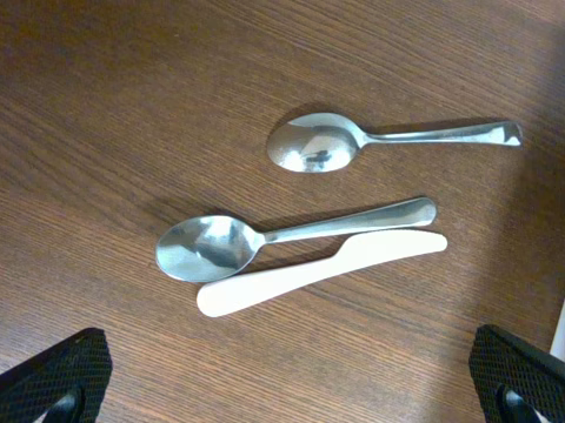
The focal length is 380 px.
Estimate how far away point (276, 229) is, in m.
0.264
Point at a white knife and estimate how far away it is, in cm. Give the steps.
Location: (227, 295)
Opposite edges: (197, 302), (431, 232)
Size in pixels = √((431 − 197)² + (302 − 232)²) = 244 px
Physical size ≈ 16.8 cm
Distance from the camera = focal length × physical size ÷ size in pixels = 380 × 16.8 ÷ 244 = 26.2 cm
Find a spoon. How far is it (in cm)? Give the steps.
Location: (317, 142)
Opposite edges: (268, 142), (520, 142)
Size in pixels = 520 − 268 = 252 px
Physical size ≈ 19.0 cm
Distance from the camera = focal length × physical size ÷ size in pixels = 380 × 19.0 ÷ 252 = 28.7 cm
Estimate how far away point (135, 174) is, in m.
0.260
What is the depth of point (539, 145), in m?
0.290
